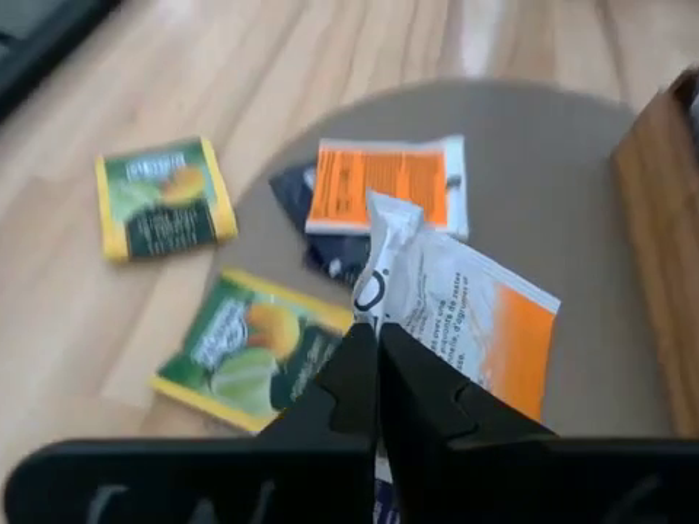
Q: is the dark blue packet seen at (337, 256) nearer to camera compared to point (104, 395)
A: No
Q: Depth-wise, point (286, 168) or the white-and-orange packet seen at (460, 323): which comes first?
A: Closer: the white-and-orange packet seen at (460, 323)
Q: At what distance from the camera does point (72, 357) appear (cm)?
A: Roughly 20 cm from the viewpoint.
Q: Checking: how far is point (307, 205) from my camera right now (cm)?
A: Estimated at 25 cm.
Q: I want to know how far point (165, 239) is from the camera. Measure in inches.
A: Maybe 9 in.
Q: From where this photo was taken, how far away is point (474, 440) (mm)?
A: Around 58 mm.
